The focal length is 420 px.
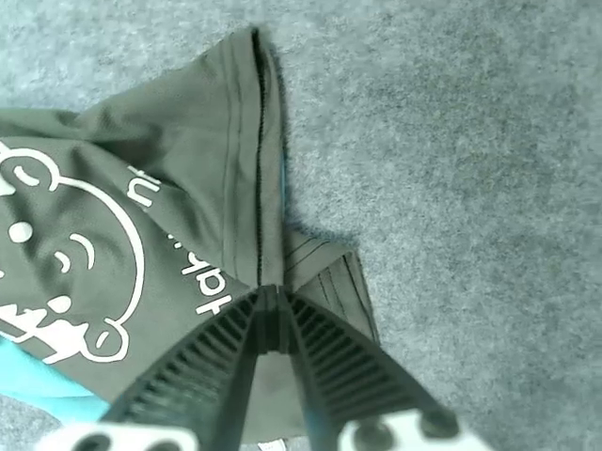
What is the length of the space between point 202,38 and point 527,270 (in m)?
0.224

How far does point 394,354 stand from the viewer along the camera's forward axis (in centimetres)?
25.5

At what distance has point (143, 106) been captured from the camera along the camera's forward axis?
0.230 metres

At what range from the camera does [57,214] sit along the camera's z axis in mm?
218

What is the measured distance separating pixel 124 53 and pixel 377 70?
142mm

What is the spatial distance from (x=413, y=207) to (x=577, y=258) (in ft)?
0.314

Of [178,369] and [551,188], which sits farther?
[551,188]

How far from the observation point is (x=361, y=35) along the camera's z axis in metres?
0.229

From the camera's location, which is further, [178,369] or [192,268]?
[192,268]

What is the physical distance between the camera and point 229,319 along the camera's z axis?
0.384 ft

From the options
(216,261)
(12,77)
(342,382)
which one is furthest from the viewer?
(12,77)

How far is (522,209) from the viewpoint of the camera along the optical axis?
237mm

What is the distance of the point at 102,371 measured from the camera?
9.50 inches

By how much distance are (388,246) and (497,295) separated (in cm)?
6.8

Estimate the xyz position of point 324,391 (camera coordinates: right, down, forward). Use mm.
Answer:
(5, 34, 88)

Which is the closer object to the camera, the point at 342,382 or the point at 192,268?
the point at 342,382

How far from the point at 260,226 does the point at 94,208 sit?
3.44 inches

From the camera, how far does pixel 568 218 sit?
23.6cm

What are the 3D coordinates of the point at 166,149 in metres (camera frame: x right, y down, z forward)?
(-0.075, -0.043, 0.238)

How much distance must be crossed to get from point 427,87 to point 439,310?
0.127 m

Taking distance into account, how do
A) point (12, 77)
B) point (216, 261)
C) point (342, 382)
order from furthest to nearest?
point (12, 77), point (216, 261), point (342, 382)

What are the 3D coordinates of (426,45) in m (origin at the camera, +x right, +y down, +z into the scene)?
(0.068, -0.097, 0.228)

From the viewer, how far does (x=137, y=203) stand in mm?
217
